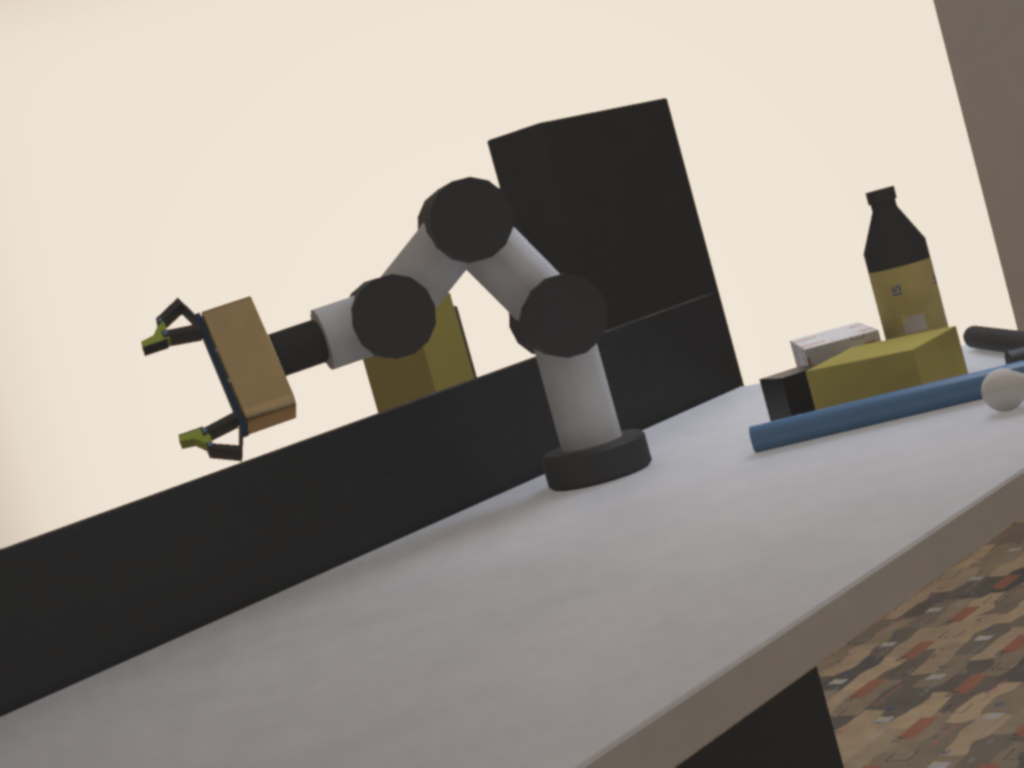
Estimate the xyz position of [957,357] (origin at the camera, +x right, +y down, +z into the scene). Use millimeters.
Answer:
(431, -26, 1701)

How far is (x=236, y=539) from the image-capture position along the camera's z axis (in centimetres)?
156.5

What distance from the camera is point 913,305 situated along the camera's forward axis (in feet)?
5.826

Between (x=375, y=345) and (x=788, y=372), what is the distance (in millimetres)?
416

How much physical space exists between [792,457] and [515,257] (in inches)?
13.44

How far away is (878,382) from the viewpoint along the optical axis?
164.3 centimetres

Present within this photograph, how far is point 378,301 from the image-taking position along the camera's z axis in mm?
1674

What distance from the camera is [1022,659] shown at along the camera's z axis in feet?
9.817

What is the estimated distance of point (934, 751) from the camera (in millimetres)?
2668

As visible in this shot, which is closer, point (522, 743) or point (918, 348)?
point (522, 743)

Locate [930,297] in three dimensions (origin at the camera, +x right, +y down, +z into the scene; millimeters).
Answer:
(424, -88, 1779)

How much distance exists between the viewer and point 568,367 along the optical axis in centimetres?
170.4

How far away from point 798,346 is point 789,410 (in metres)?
0.122

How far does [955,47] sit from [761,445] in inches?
202.88

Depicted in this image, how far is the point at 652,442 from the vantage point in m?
1.891

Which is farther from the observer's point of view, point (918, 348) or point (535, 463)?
point (535, 463)

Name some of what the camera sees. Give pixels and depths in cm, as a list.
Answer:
- box [887, 367]: 163.5 cm

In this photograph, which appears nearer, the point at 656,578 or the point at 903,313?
the point at 656,578
